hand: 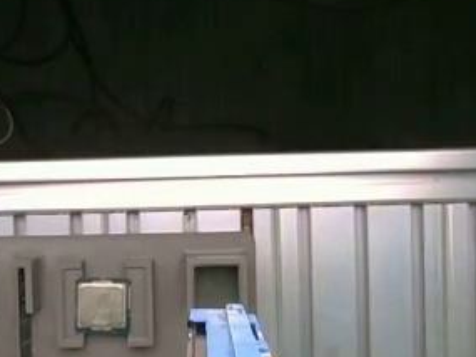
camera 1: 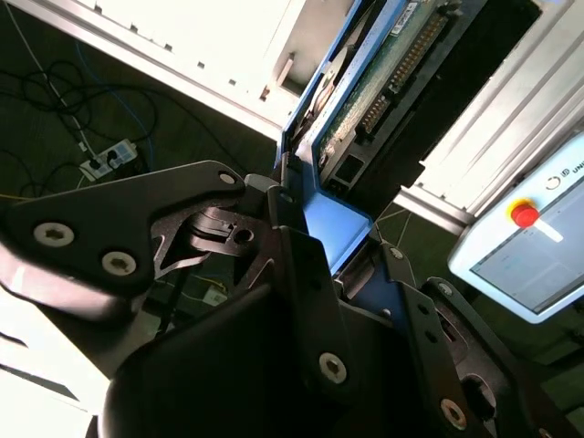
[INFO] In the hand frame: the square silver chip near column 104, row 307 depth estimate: 441 mm
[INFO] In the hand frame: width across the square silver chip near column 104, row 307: 34 mm
